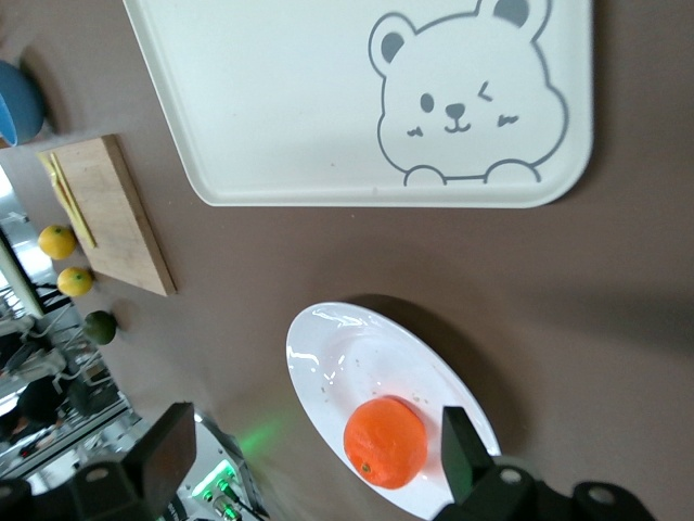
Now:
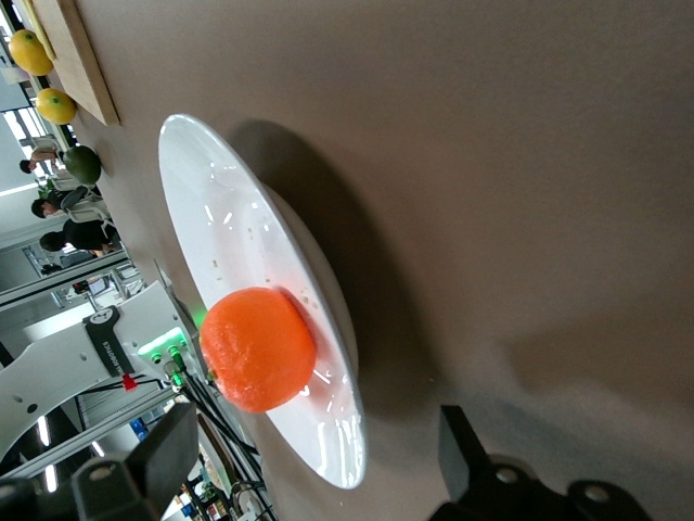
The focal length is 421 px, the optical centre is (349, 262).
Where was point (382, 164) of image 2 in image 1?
[478, 315]
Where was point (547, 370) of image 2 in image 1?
[594, 400]
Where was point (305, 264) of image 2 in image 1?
[453, 376]
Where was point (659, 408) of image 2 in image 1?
[649, 403]
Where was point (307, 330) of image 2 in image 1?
[420, 420]
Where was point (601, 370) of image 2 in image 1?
[619, 393]
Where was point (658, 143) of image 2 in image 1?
[615, 304]
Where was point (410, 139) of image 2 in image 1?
[497, 304]
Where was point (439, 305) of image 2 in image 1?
[524, 381]
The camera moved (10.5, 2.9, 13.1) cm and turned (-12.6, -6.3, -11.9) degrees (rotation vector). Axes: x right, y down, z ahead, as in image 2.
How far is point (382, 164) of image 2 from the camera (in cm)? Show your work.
Same point in image 1: (478, 315)
Lens distortion: small
Corrected for the turn = (478, 315) rotated by (12.6, 6.3, 11.9) degrees = (524, 254)
Shift in x = 524 - 382 = 142 px
Pixels from centre = 524 - 349 = 175 px
Depth = (focal length * move right - pixels from centre * move ahead) / shift = (421 * 10.5 - 175 * 13.1) / 142 = (4420.5 - 2292.5) / 142 = 2128 / 142 = 15.0 cm
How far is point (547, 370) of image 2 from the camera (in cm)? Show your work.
Same point in image 1: (594, 400)
Lens distortion: small
Corrected for the turn = (594, 400) rotated by (12.6, 6.3, 11.9) degrees = (617, 361)
Shift in x = 617 - 547 = 70 px
Pixels from centre = 617 - 349 = 268 px
Depth = (focal length * move right - pixels from centre * move ahead) / shift = (421 * 10.5 - 268 * 13.1) / 70 = (4420.5 - 3510.8) / 70 = 909.7 / 70 = 13.0 cm
